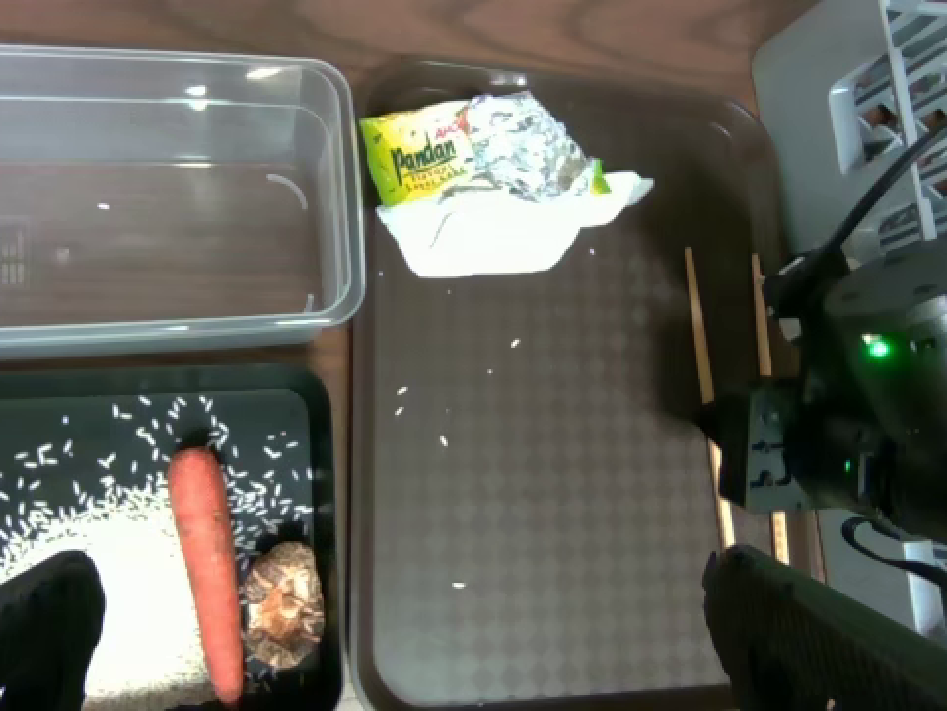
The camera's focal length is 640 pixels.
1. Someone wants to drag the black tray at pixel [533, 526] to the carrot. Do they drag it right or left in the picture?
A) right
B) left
B
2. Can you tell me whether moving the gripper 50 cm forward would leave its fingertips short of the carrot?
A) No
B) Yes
A
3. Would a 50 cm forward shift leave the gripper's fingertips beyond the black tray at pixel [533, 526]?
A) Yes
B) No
A
